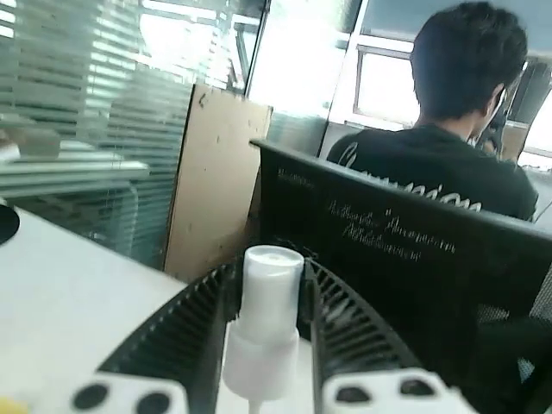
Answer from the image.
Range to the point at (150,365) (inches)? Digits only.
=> 3.2
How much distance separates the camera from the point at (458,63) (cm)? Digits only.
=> 61.6
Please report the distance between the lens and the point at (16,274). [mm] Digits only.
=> 446
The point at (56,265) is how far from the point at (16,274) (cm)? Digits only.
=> 4.5
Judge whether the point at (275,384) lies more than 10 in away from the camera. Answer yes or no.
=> no
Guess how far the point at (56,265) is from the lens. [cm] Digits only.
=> 48.2
